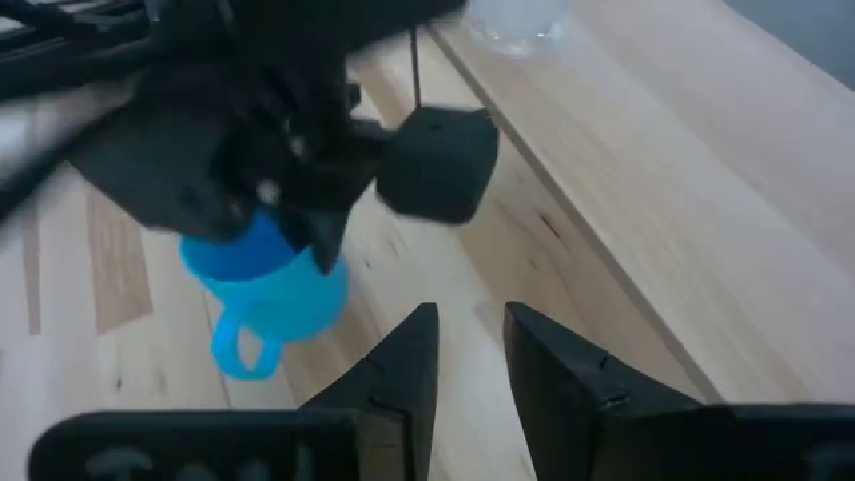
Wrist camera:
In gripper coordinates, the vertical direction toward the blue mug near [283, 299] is down.
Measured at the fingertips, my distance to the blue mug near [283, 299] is 0.168 metres.
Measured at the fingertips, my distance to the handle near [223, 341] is 0.166 metres.
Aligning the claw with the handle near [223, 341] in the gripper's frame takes 0.117 metres to the left and 0.070 metres down.
